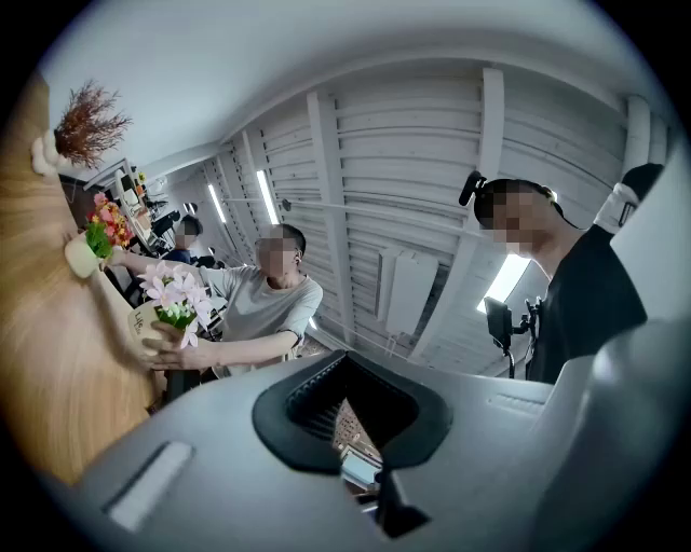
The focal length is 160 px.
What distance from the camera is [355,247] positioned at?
2.676 metres

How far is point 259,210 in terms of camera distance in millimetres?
3822

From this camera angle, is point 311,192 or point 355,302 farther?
point 355,302

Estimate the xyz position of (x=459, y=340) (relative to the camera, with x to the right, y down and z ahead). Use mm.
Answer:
(1985, 1153, 2352)

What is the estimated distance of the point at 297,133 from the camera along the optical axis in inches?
76.25

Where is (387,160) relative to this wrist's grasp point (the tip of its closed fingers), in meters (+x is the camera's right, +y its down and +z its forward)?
(0.474, -1.344, 1.479)

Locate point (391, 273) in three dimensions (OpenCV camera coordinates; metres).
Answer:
(0.632, -0.006, 2.138)

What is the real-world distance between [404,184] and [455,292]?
1.392 m

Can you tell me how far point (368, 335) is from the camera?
4.179m

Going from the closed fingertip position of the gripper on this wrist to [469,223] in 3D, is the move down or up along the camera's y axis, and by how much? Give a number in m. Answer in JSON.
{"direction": "up", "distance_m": 0.512}

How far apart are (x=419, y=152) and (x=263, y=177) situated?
6.803ft

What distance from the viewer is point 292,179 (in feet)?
8.394

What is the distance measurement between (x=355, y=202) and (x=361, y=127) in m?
0.961

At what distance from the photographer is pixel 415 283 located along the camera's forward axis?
1.959 meters

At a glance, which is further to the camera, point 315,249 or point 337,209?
point 315,249

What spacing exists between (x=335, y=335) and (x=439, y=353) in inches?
122.68

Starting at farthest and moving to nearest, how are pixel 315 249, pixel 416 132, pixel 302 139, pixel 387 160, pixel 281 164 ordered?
pixel 315 249 > pixel 281 164 > pixel 302 139 > pixel 387 160 > pixel 416 132

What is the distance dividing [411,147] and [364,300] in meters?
2.766

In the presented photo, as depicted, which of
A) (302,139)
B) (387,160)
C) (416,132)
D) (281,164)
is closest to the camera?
(416,132)

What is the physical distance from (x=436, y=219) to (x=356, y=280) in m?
1.862

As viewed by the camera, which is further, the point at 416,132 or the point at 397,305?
the point at 397,305

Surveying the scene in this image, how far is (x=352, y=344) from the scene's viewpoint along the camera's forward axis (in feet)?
14.889

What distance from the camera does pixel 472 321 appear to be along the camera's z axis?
202.6 centimetres

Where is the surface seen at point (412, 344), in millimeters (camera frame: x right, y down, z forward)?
(1488, 1545, 3217)

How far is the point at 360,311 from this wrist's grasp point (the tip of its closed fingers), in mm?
3711

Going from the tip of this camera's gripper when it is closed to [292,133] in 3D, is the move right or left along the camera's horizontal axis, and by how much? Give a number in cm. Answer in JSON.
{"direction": "left", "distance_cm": 81.7}

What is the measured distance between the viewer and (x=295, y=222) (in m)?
3.219
